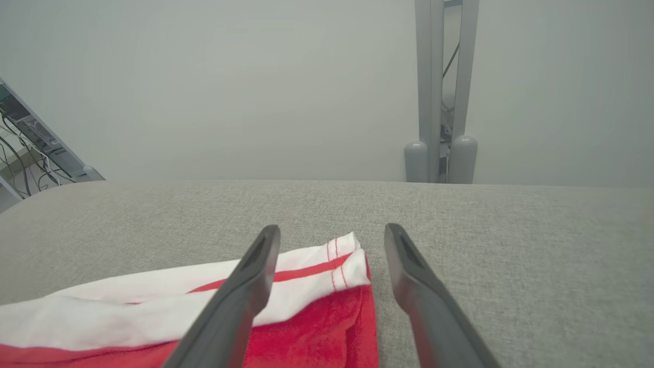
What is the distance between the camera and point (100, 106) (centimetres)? 65.0 cm
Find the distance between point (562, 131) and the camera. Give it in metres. 0.389 m
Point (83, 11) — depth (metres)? 0.492 m
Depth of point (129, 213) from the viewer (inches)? 10.6 in
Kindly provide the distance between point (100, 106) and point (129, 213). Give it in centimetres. 56.0 cm
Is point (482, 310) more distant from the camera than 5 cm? Yes
